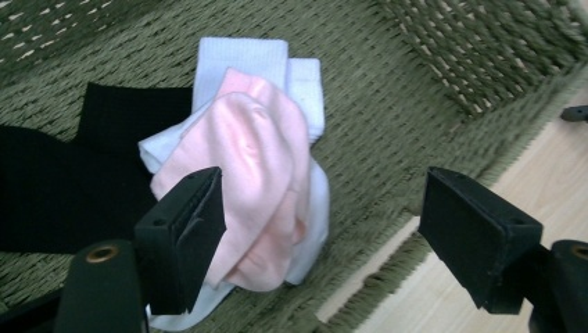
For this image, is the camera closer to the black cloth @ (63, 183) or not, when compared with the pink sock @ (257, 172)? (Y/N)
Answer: N.
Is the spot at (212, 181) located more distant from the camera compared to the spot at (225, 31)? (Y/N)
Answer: N.
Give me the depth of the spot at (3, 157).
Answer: 19.2 cm.
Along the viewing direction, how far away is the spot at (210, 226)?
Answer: 8.8 cm.
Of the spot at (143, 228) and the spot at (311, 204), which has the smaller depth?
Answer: The spot at (143, 228).
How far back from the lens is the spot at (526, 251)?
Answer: 6.6 cm.
